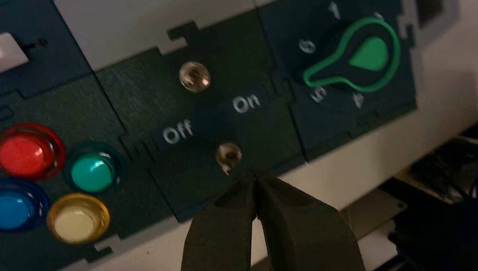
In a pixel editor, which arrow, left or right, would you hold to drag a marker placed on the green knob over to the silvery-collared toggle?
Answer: Left.
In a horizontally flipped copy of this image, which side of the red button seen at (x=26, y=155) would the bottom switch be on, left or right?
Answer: Left.
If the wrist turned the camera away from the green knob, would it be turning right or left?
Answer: Left.
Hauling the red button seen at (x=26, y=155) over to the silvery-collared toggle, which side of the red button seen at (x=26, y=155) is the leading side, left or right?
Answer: Right.
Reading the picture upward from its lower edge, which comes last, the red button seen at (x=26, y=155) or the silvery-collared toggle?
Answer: The silvery-collared toggle.
